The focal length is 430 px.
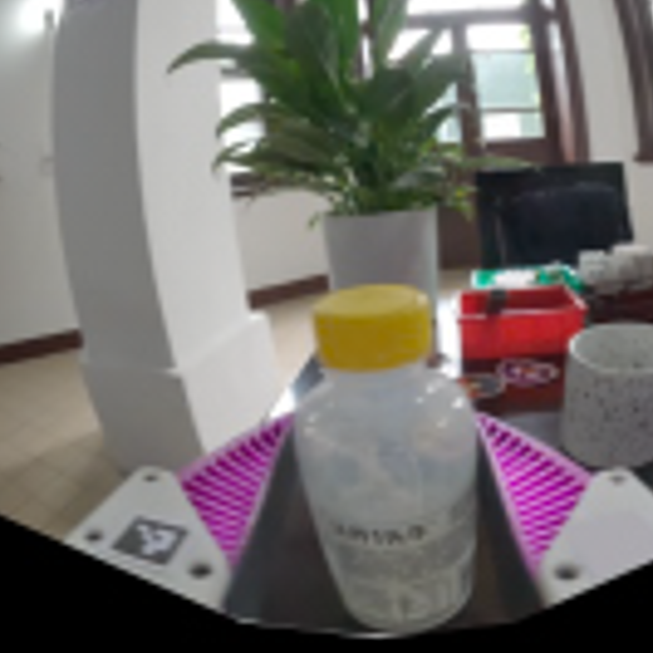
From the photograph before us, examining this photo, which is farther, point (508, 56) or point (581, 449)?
point (508, 56)

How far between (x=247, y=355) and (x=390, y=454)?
145.2 centimetres

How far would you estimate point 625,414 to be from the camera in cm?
21.8

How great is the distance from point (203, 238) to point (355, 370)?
129.2cm

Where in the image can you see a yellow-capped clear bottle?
(380,463)

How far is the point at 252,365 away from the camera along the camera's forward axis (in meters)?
1.571

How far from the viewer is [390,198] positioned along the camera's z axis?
0.521 metres

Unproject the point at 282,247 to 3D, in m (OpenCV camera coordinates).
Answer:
(-0.366, -0.628, 3.453)

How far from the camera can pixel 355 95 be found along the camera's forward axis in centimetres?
43.9

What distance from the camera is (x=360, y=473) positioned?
0.132m

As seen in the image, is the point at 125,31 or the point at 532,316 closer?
the point at 532,316

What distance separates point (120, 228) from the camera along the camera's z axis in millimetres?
1106

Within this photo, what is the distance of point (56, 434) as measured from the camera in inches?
67.62

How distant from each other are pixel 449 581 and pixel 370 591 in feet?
0.110

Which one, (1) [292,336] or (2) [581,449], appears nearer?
(2) [581,449]

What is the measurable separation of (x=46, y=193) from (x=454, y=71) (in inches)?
117.94

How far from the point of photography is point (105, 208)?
1.102 m

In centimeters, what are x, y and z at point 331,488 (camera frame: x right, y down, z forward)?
(0.0, 5.5, 13.9)

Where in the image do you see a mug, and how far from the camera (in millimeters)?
(625,355), 278 millimeters
